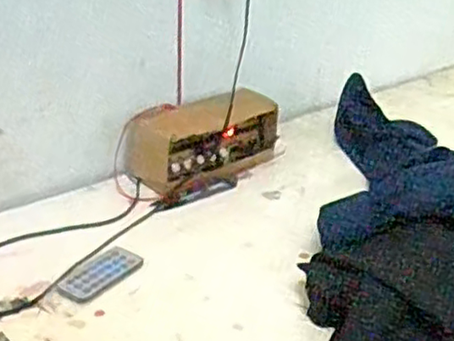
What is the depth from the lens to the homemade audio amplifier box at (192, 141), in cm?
81.2
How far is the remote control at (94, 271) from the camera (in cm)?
64.4
